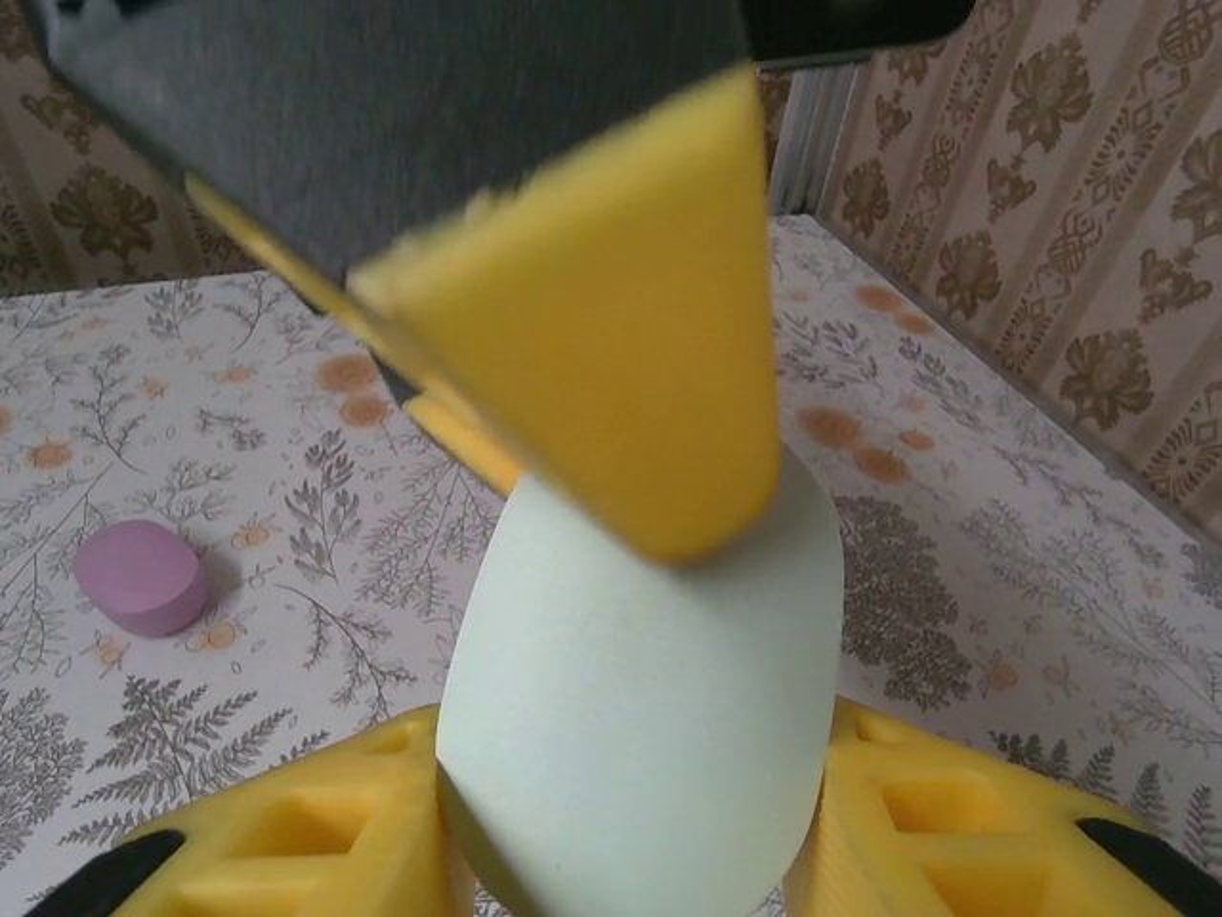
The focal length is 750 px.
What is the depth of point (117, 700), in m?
0.303
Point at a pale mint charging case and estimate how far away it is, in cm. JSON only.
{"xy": [640, 688], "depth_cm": 7.6}
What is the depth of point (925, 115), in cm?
60.7
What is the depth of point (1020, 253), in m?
0.546
